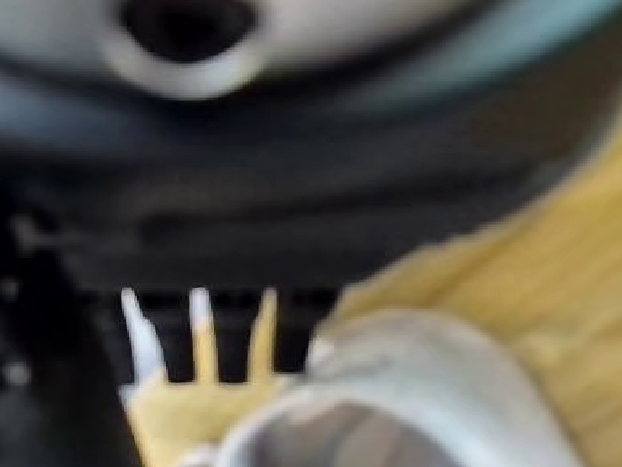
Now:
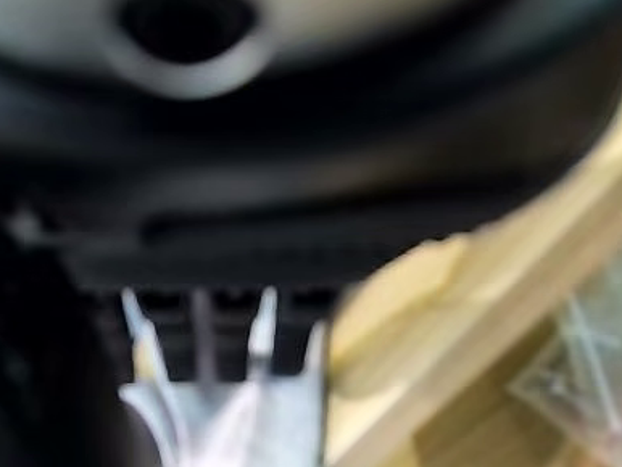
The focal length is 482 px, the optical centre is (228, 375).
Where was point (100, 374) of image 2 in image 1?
on the gripper
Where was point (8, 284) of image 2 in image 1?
on the gripper
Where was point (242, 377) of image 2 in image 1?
on the gripper
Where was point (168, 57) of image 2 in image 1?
on the gripper
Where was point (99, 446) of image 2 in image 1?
on the gripper
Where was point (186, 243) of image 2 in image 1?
on the gripper
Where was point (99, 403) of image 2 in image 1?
on the gripper
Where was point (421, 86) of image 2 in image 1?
on the gripper
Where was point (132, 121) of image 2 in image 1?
on the gripper
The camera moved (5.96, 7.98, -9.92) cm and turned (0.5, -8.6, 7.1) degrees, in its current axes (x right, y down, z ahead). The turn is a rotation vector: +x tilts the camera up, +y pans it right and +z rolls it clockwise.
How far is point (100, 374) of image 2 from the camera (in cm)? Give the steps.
Match in image 1: it moves with the camera, so can't triangulate
Depth by eye ≈ 7.0 cm
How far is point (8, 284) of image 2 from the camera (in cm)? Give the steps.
Match in image 1: it moves with the camera, so can't triangulate
Depth by eye ≈ 6.3 cm
